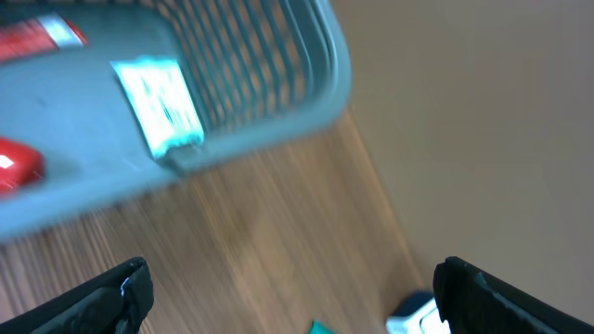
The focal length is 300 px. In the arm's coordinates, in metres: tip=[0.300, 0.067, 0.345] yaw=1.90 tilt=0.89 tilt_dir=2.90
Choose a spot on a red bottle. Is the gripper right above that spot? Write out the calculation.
Red bottle: at (21, 159)
Where the gripper would land: (142, 252)
Offset right in the picture ≈ -0.123 m
Offset up in the picture ≈ 0.085 m
Picture right, in the arm's axes = (cos(yaw), sin(yaw)) = (cos(1.90), sin(1.90)) = (-0.323, 0.946)
Picture up, in the arm's axes = (-sin(yaw), cos(yaw)) = (-0.946, -0.323)
Move = offset right * picture right + offset up * picture up = -0.123 * (-0.323, 0.946) + 0.085 * (-0.946, -0.323) = (-0.041, -0.144) m
New position = tip + move = (0.300, 0.067) + (-0.041, -0.144) = (0.259, -0.077) m
Length of the move = sqrt((-0.041)^2 + (-0.144)^2) = 0.150 m
Lined up (within 0.02 m)? 0.150 >= 0.02, so no
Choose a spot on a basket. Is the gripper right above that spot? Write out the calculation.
Basket: at (258, 49)
Where the gripper would land: (142, 252)
Offset right in the picture ≈ 0.057 m
Offset up in the picture ≈ 0.202 m
Picture right, in the arm's axes = (cos(yaw), sin(yaw)) = (cos(1.90), sin(1.90)) = (-0.323, 0.946)
Picture up, in the arm's axes = (-sin(yaw), cos(yaw)) = (-0.946, -0.323)
Move = offset right * picture right + offset up * picture up = 0.057 * (-0.323, 0.946) + 0.202 * (-0.946, -0.323) = (-0.210, -0.011) m
New position = tip + move = (0.300, 0.067) + (-0.210, -0.011) = (0.090, 0.056) m
Length of the move = sqrt((-0.210)^2 + (-0.011)^2) = 0.210 m
Lined up (within 0.02 m)? 0.210 >= 0.02, so no
